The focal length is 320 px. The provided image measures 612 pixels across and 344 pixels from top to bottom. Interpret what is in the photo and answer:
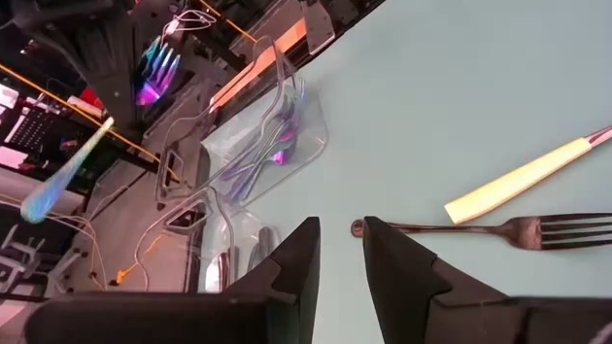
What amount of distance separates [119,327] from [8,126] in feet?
8.41

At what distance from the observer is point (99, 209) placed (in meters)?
4.02

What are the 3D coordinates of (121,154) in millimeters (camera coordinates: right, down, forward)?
(-1567, -152, 2684)

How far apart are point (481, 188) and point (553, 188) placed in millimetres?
48

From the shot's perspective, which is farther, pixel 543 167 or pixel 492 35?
pixel 492 35

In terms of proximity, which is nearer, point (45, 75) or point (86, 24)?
point (86, 24)

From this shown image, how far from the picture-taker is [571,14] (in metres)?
0.28

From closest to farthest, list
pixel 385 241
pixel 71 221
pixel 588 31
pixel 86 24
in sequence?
pixel 385 241
pixel 86 24
pixel 588 31
pixel 71 221

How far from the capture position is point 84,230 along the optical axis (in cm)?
398.5

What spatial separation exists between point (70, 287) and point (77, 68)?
4298 millimetres

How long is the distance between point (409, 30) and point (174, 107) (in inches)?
143.18

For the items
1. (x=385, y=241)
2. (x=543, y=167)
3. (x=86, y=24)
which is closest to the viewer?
(x=385, y=241)

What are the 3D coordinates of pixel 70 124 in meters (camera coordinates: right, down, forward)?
(-1.437, -0.287, 1.922)

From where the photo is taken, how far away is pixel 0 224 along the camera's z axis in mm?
3277

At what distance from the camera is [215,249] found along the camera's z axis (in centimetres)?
48.4

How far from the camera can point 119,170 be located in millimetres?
4126

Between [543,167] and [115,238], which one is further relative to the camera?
[115,238]

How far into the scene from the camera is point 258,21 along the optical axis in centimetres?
313.5

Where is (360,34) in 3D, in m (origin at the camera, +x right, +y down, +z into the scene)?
(0.082, -0.205, 0.469)

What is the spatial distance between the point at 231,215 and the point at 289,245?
1.415ft

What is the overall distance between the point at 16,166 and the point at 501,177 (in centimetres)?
283.5

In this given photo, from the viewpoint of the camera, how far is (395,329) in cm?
7.4

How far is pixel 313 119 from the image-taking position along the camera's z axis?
457mm
